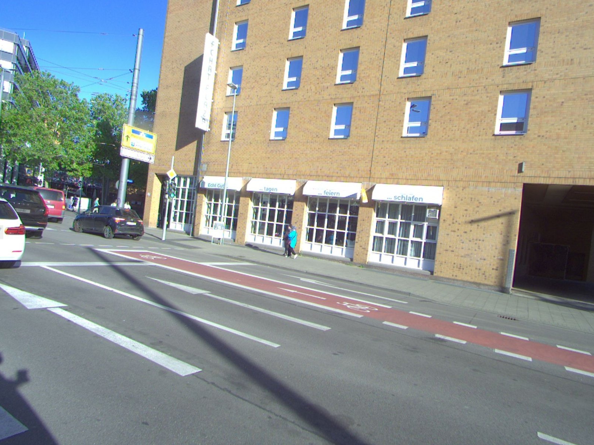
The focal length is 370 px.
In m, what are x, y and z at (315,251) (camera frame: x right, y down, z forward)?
(1.01, 1.47, 19.48)

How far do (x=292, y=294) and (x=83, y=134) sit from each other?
6415cm

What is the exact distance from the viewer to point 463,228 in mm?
15489

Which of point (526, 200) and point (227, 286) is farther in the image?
point (526, 200)

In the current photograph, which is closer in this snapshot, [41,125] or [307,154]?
[307,154]

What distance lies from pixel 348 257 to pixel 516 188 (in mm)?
7891

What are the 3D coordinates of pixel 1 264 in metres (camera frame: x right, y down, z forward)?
(-5.08, 0.69, 6.36)

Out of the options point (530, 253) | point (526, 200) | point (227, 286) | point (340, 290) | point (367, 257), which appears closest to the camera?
point (227, 286)

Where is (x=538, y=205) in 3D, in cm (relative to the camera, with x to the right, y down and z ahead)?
(1375, -94, 2065)

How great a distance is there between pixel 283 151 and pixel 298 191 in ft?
8.12

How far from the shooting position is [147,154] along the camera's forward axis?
22834 millimetres

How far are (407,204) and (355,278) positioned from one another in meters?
5.29

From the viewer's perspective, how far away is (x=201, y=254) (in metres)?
16.1

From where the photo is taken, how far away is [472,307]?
11.0 metres

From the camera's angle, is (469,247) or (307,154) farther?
(307,154)

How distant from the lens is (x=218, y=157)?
23436 mm

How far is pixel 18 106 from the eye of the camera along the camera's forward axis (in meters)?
55.8

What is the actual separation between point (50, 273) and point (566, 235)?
1244 inches

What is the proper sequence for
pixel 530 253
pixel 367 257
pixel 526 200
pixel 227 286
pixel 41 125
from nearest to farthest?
pixel 227 286, pixel 367 257, pixel 526 200, pixel 530 253, pixel 41 125

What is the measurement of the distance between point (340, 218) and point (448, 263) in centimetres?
657

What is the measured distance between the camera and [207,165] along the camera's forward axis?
23.9m

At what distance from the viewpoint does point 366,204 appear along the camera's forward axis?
58.7 ft

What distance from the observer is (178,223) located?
25.5m
